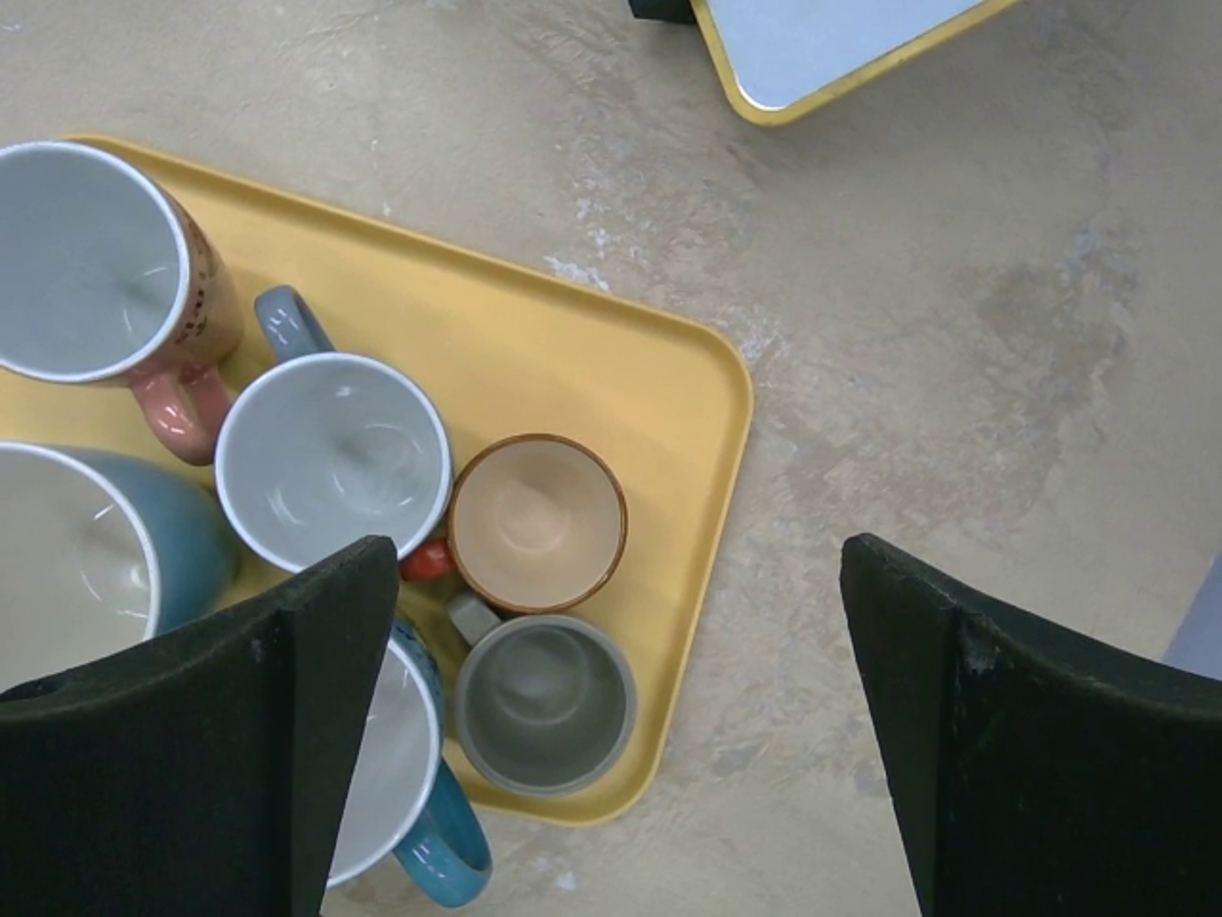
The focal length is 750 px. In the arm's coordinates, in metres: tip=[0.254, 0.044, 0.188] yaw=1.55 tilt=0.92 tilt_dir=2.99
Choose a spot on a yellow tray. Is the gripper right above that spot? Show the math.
Yellow tray: at (516, 352)
Spot straight below the gripper: (555, 513)
Error right in the picture ≈ -0.016 m
Error up in the picture ≈ 0.069 m
Picture right, in the arm's axes = (cos(yaw), sin(yaw)) = (cos(1.55), sin(1.55)) = (0.021, 1.000)
Picture up, in the arm's axes = (-sin(yaw), cos(yaw)) = (-1.000, 0.021)
Move = error right * picture right + error up * picture up = -0.016 * (0.021, 1.000) + 0.069 * (-1.000, 0.021) = (-0.069, -0.015) m
Goal = tip + move = (0.254, 0.044) + (-0.069, -0.015) = (0.185, 0.029) m
Distance to move = sqrt((-0.069)^2 + (-0.015)^2) = 0.071 m
Lined up (within 0.02 m)? 0.071 >= 0.02, so no
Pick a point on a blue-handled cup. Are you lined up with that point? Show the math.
Blue-handled cup: at (333, 449)
Spot straight below the gripper: (555, 513)
Error right in the picture ≈ -0.082 m
Error up in the picture ≈ 0.025 m
Picture right, in the arm's axes = (cos(yaw), sin(yaw)) = (cos(1.55), sin(1.55)) = (0.021, 1.000)
Picture up, in the arm's axes = (-sin(yaw), cos(yaw)) = (-1.000, 0.021)
Move = error right * picture right + error up * picture up = -0.082 * (0.021, 1.000) + 0.025 * (-1.000, 0.021) = (-0.027, -0.081) m
Goal = tip + move = (0.254, 0.044) + (-0.027, -0.081) = (0.227, -0.037) m
Distance to move = sqrt((-0.027)^2 + (-0.081)^2) = 0.085 m
Lined up (within 0.02 m)? 0.085 >= 0.02, so no
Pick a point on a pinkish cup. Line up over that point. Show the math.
Pinkish cup: at (117, 297)
Spot straight below the gripper: (555, 513)
Error right in the picture ≈ -0.166 m
Error up in the picture ≈ 0.084 m
Picture right, in the arm's axes = (cos(yaw), sin(yaw)) = (cos(1.55), sin(1.55)) = (0.021, 1.000)
Picture up, in the arm's axes = (-sin(yaw), cos(yaw)) = (-1.000, 0.021)
Move = error right * picture right + error up * picture up = -0.166 * (0.021, 1.000) + 0.084 * (-1.000, 0.021) = (-0.087, -0.164) m
Goal = tip + move = (0.254, 0.044) + (-0.087, -0.164) = (0.167, -0.120) m
Distance to move = sqrt((-0.087)^2 + (-0.164)^2) = 0.186 m
Lined up to begin with (within 0.02 m)? 0.186 >= 0.02, so no
